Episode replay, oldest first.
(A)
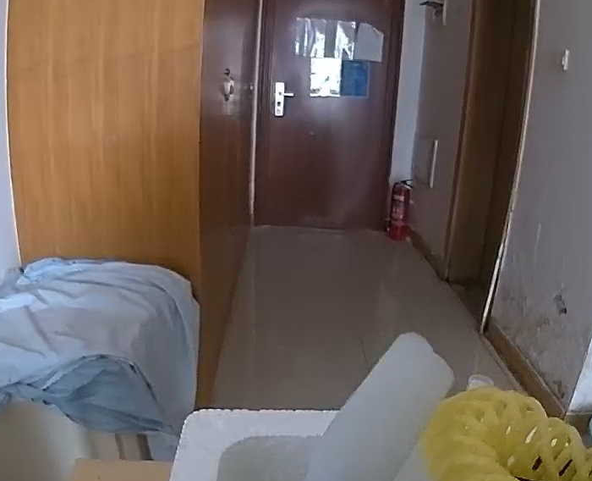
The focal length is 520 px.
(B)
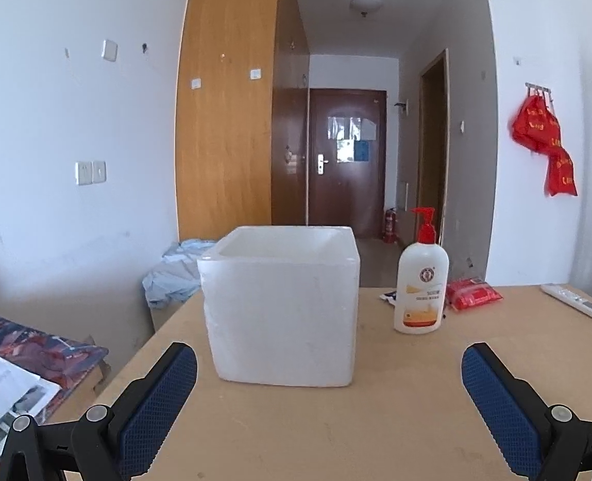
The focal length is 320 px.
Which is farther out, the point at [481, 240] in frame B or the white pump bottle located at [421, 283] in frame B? The more distant is the point at [481, 240] in frame B.
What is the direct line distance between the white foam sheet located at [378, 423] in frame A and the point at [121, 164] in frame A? I'd say 1.42 m.
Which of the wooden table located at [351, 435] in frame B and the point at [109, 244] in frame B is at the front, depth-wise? The wooden table located at [351, 435] in frame B is nearer.
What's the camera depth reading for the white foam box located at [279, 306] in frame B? 0.33 m, roughly.
